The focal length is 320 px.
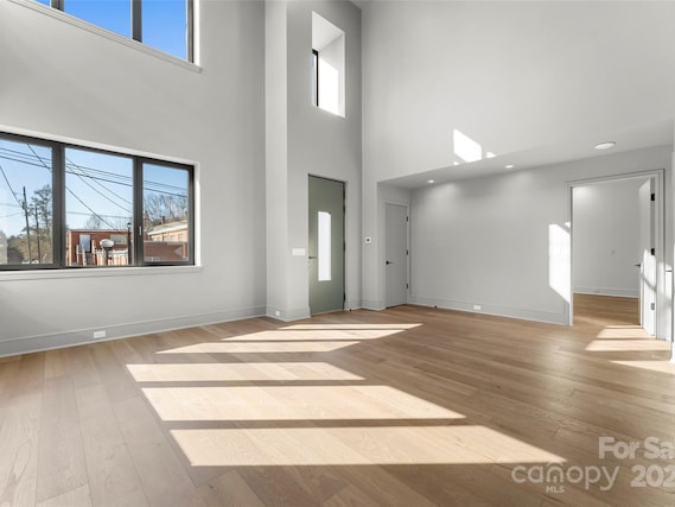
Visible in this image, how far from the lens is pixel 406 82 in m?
5.64

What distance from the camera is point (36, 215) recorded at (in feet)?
12.5

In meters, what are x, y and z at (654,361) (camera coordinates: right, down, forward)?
(3.33, 1.13, 3.28)

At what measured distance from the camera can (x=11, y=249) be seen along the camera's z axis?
12.0 feet

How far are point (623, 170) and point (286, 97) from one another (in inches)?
204

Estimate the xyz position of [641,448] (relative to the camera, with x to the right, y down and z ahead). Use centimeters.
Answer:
(180, 115, 185)

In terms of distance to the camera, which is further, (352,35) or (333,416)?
(352,35)

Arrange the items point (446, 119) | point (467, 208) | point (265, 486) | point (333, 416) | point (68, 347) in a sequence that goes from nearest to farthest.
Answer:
point (265, 486) < point (333, 416) < point (68, 347) < point (446, 119) < point (467, 208)

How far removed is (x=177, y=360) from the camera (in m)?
3.42

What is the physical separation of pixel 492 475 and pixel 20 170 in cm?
537

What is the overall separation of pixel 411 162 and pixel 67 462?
5504 mm

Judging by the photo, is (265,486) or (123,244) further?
(123,244)

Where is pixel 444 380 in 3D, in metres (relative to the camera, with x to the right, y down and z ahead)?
(0.96, 1.14, 2.83)

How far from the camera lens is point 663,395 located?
8.17 ft

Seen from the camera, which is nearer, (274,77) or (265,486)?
(265,486)

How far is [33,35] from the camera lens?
3664 millimetres

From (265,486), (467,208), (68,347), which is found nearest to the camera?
(265,486)

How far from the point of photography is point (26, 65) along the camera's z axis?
3.62m

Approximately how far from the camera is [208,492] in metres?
1.54

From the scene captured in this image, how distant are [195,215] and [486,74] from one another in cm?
489

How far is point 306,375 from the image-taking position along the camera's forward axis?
3.00 metres

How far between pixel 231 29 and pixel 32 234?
168 inches

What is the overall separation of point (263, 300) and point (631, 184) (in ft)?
29.4
